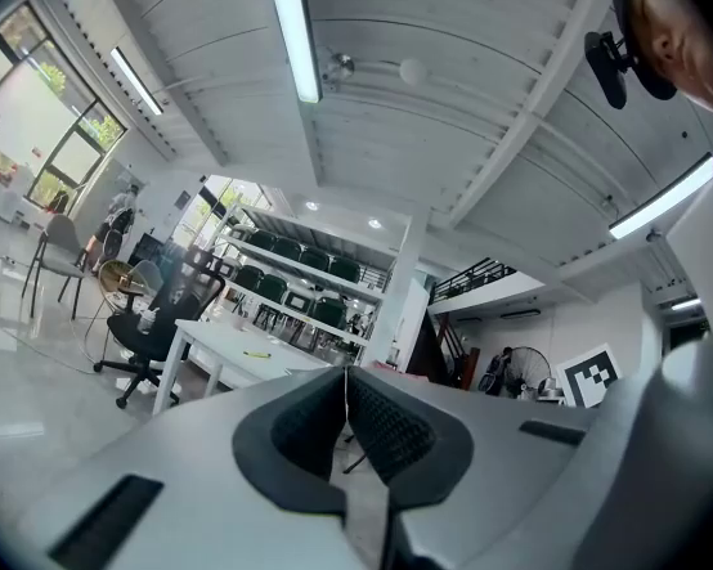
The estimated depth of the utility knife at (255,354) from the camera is 92.6cm.
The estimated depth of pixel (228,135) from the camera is 226.9cm.
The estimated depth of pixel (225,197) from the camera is 568.3cm.
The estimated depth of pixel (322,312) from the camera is 188.6cm.
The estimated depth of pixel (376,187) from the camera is 263.5cm.
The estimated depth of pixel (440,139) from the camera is 160.0cm.
